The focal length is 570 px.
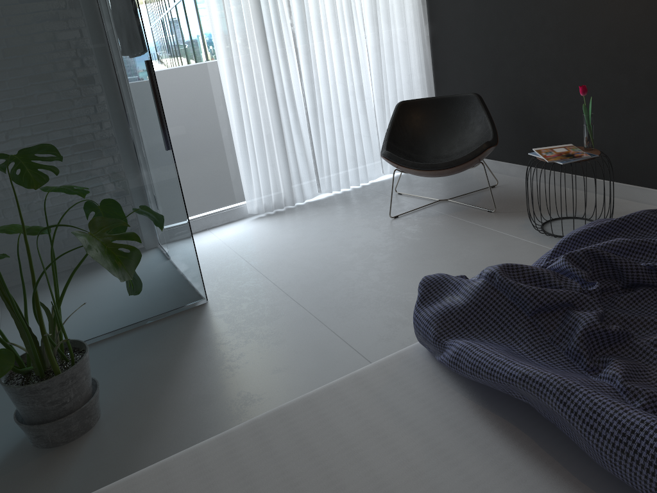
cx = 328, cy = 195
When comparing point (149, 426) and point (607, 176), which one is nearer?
point (149, 426)

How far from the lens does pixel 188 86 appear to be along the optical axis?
13.1 ft

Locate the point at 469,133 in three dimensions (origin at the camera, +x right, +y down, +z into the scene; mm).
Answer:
(995, -443, 4003)

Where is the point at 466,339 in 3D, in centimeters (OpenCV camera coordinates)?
(33, 34, 135)

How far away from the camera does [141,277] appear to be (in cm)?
283

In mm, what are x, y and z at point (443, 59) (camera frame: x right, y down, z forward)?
(947, -1122, 4661)

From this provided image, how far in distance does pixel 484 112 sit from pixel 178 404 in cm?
279

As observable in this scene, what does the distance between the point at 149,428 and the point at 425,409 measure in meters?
1.23

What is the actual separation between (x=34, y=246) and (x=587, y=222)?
2.91 m

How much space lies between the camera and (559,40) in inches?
143

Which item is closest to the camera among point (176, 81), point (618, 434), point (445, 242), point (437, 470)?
point (618, 434)

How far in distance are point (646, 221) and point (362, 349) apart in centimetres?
121

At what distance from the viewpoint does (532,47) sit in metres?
3.83

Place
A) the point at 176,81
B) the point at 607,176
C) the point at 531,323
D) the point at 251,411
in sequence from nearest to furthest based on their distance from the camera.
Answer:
the point at 531,323 → the point at 251,411 → the point at 607,176 → the point at 176,81

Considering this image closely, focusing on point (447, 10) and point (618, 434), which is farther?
point (447, 10)

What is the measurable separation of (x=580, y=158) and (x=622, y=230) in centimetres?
143

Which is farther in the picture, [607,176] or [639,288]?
[607,176]

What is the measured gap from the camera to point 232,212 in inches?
168

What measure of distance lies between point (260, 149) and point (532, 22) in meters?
2.08

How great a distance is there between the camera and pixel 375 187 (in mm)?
4578

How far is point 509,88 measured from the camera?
4.11m

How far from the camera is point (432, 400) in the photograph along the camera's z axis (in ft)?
4.30

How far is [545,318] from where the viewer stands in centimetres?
131
